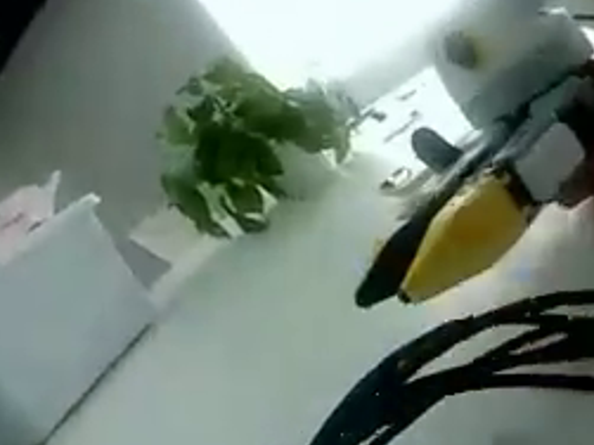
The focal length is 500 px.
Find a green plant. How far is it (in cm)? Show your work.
Pixel: (226, 126)
Edge pixels: (171, 202), (301, 88)
Apparent size = √((301 − 171)² + (202 − 88)²) = 173 px
Physical size ≈ 33.2 cm
Depth = focal length × physical size / apparent size = 500 × 33.2 / 173 = 96.0 cm
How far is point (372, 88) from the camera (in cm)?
240.5
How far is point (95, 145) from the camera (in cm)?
311.0
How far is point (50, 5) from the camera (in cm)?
275.1
